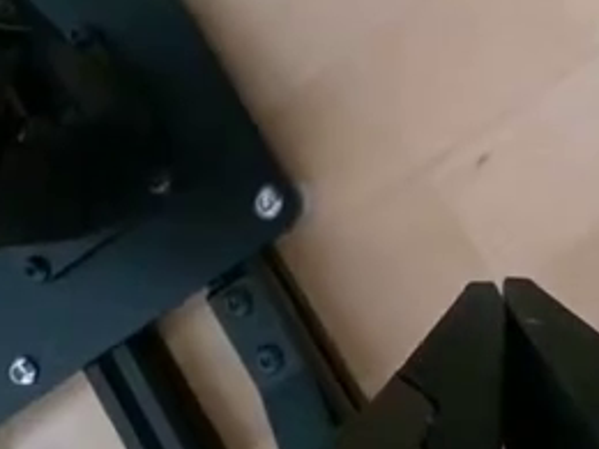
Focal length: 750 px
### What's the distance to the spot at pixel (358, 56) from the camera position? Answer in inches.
Estimated at 10 inches.

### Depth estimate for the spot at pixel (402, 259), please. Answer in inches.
The spot at pixel (402, 259) sits about 10 inches away.

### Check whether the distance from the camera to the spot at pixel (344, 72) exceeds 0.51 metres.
No.

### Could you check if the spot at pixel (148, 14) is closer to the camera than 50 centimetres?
Yes.

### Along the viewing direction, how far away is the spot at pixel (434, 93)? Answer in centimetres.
Looks like 24 centimetres.

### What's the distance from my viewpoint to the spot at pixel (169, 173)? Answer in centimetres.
25 centimetres or so.

